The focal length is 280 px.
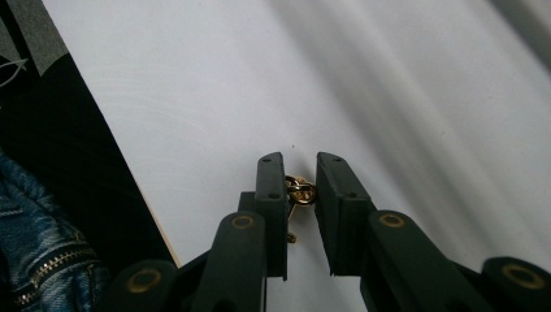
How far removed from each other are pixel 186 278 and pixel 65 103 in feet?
0.810

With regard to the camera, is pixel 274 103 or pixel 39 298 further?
pixel 39 298

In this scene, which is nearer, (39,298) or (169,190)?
(169,190)

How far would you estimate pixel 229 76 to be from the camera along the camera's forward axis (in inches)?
4.94

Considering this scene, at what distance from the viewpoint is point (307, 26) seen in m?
0.123

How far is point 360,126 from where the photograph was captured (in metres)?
0.117

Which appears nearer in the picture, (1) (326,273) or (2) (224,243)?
(2) (224,243)

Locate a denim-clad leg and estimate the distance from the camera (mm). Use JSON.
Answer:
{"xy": [39, 247], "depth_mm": 160}

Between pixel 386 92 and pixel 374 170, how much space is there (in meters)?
0.033

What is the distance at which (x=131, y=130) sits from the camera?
0.129 meters

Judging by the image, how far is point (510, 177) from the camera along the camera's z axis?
0.356 ft

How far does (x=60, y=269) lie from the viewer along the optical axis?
15.6 centimetres

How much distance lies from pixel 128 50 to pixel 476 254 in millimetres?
173

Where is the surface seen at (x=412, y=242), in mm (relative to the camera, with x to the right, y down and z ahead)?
(30, 19, 60)

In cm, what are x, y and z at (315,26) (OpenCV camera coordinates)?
(1.7, -5.6, 12.3)

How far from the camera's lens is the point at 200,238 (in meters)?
0.121

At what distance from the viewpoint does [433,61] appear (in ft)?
0.379
